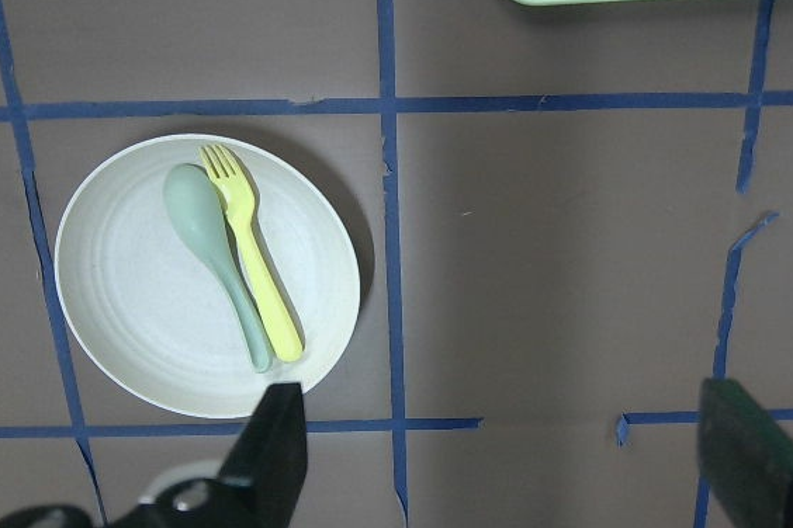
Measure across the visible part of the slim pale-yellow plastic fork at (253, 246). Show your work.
Actual span ≈ 15.5 cm
Edges: (216, 145), (296, 360)
Span in pixels = √((296 − 216)² + (360 − 145)²) = 229 px
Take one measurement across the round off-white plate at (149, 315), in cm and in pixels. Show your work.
Actual span ≈ 19.3 cm
Edges: (72, 329), (338, 219)
Span in pixels = √((338 − 72)² + (329 − 219)²) = 288 px
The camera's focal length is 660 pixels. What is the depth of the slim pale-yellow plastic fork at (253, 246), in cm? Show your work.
Distance from the camera = focal length × actual span ÷ span in pixels = 660 × 15.5 ÷ 229 = 44.7 cm
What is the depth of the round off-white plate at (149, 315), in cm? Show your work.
Distance from the camera = focal length × actual span ÷ span in pixels = 660 × 19.3 ÷ 288 = 44.2 cm
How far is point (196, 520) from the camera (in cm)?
9.3
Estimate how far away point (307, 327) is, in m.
0.462
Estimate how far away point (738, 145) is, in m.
0.437
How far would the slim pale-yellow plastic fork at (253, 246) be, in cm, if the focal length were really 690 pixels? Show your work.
Distance from the camera = focal length × actual span ÷ span in pixels = 690 × 15.5 ÷ 229 = 46.7 cm
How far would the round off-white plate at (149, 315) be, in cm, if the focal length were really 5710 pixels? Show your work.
Distance from the camera = focal length × actual span ÷ span in pixels = 5710 × 19.3 ÷ 288 = 382.6 cm
